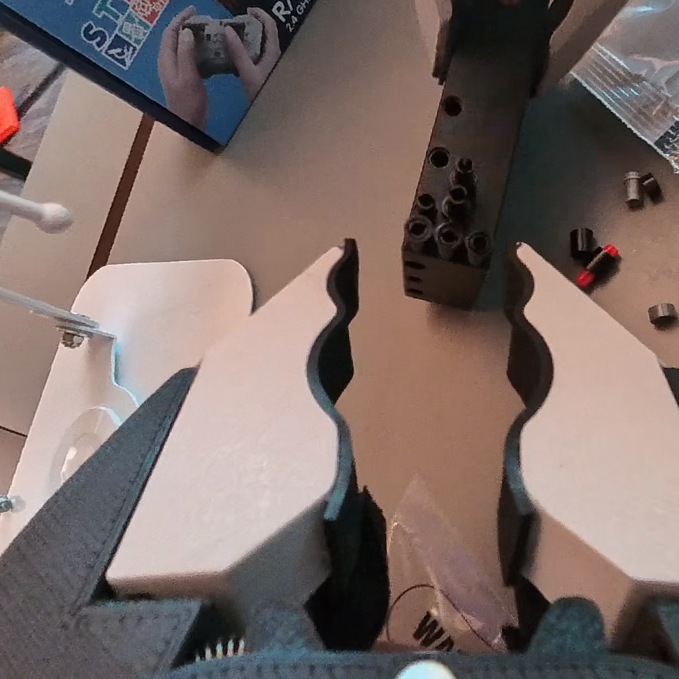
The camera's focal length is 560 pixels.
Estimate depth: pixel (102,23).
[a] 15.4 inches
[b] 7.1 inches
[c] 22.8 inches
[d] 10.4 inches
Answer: d
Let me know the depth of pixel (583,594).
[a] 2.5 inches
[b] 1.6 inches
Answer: a
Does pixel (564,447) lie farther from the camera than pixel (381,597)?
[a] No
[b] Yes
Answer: a
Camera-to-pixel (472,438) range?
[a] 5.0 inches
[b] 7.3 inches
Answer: b
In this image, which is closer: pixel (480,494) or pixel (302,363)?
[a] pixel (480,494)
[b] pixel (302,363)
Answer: b
